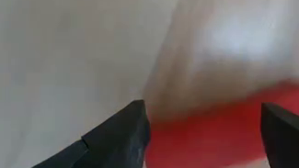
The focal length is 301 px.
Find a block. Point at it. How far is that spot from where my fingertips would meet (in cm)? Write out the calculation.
Where the fingertips would meet: at (205, 115), depth ≈ 10.9 cm
Block: at (233, 132), depth ≈ 12.9 cm
Forward = object depth - fingertip depth = 12.9 - 10.9 = 2.0 cm
Right of the fingertips ≈ 1.4 cm
Down from the fingertips ≈ 1.1 cm
Straight-line distance = √(forward² + right² + down²) = √(2.0² + 1.4² + 1.1²) = 2.7 cm
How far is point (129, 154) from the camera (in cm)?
8.3
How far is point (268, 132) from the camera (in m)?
0.100
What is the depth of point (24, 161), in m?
0.133
